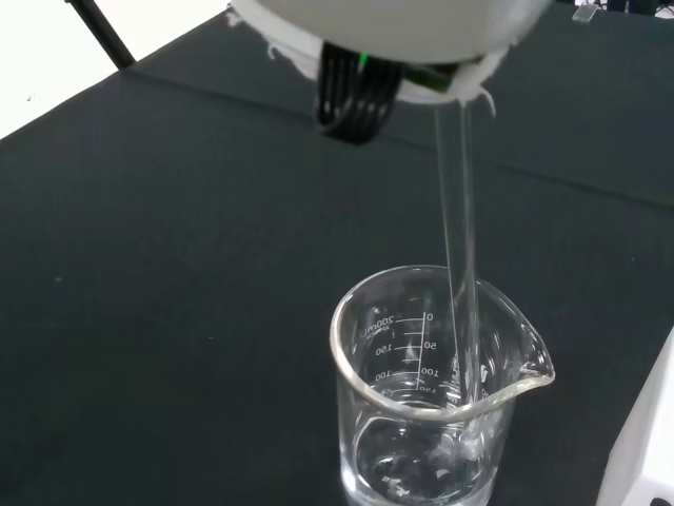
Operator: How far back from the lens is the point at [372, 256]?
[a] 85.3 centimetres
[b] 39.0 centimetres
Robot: b
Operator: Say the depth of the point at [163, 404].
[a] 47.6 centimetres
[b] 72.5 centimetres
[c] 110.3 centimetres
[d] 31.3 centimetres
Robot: d
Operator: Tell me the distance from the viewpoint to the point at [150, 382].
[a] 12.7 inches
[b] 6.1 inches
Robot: a
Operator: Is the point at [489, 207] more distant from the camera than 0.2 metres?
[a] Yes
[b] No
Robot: a
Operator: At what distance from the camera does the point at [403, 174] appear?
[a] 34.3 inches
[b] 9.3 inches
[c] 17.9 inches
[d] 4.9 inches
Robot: c
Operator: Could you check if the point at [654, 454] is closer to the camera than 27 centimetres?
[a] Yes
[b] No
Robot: a
